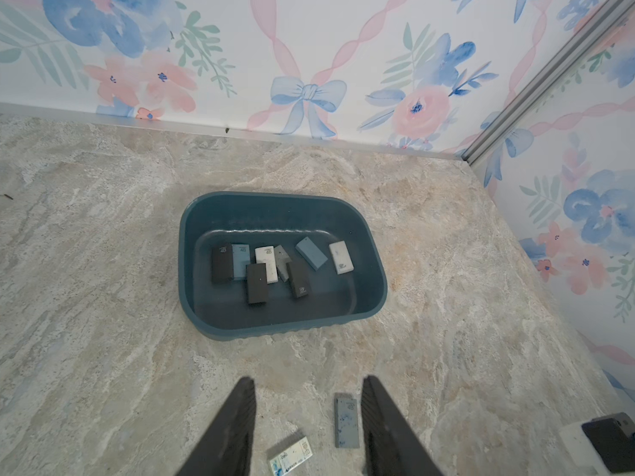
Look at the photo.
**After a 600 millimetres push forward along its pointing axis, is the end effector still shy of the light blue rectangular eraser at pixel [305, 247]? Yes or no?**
no

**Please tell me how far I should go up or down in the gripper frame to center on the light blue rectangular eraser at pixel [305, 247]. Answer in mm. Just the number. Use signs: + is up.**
-129

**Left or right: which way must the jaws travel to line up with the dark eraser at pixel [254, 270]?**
left

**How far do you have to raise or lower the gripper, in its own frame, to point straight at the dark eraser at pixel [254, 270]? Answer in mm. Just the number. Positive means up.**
-122

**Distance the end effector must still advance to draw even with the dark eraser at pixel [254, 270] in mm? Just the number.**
232

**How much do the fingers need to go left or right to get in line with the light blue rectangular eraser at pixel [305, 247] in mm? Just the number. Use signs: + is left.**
7

